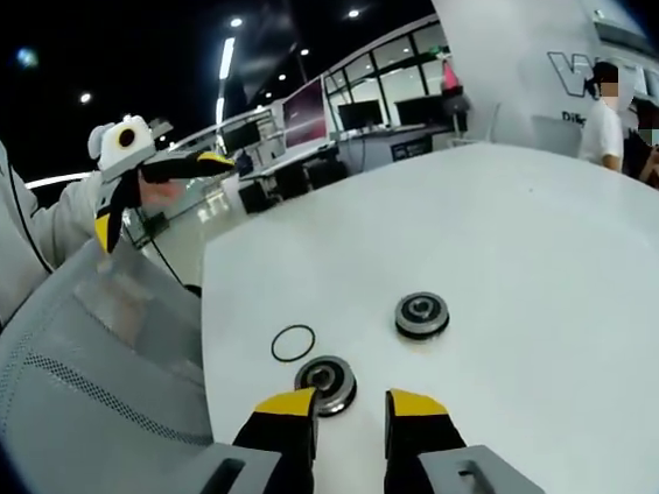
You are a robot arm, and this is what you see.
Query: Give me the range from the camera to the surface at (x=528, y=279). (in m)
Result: Approx. 0.182 meters
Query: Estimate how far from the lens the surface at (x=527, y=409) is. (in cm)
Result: Approx. 8.9 centimeters
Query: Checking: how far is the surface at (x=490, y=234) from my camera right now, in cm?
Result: Approx. 26.6 centimeters
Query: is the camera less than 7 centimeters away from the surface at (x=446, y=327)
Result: No
